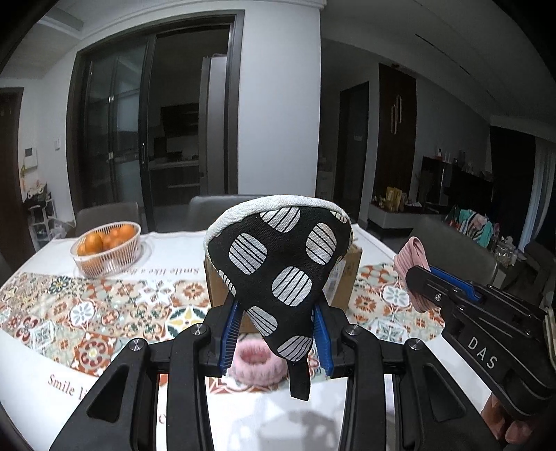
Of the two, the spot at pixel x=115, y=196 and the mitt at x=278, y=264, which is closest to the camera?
the mitt at x=278, y=264

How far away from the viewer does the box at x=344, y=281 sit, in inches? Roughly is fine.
13 in

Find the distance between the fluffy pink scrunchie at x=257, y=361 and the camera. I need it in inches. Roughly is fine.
10 in

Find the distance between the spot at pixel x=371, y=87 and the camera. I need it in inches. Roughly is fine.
83 in

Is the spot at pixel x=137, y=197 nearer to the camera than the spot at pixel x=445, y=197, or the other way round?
the spot at pixel x=137, y=197

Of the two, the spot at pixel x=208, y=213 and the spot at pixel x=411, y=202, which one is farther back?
the spot at pixel x=411, y=202

